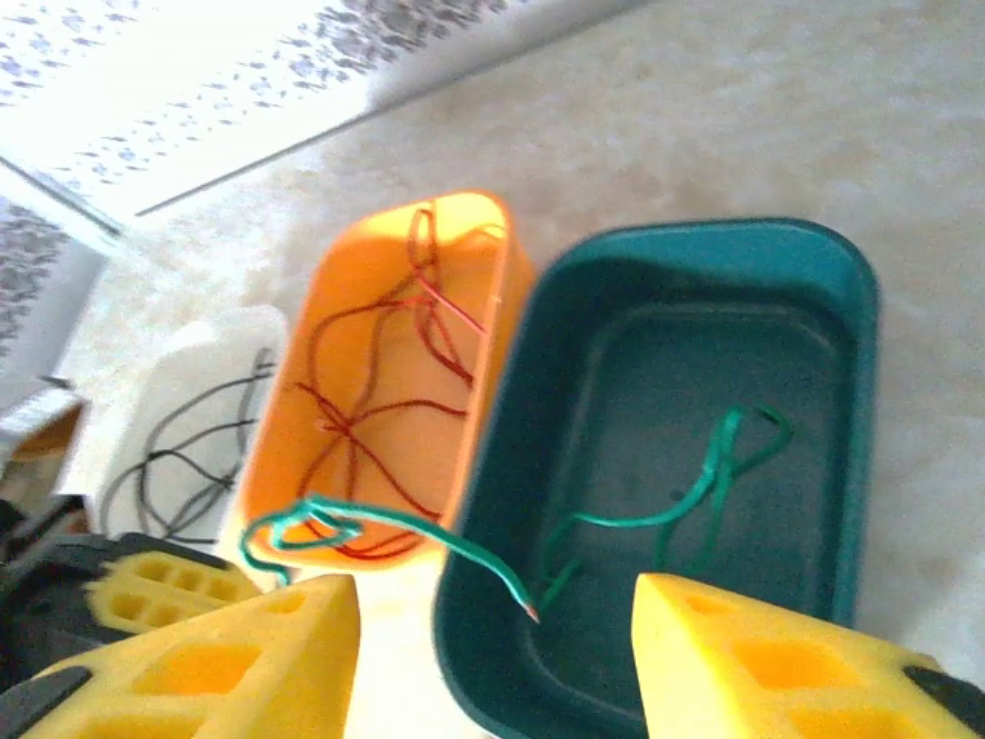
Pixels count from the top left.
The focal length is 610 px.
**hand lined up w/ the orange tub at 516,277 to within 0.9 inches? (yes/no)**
No

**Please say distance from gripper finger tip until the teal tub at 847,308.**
9.8 inches

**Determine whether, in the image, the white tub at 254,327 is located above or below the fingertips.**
Above

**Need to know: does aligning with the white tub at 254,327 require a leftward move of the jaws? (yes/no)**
Yes

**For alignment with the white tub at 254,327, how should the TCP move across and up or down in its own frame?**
Left 7.3 inches / down 3.9 inches

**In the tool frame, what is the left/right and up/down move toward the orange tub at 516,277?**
Right 0.6 inches / down 1.2 inches

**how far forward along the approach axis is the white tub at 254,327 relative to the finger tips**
14.8 inches

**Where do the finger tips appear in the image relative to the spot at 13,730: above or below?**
Above

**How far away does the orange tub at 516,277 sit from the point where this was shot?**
14.0 inches

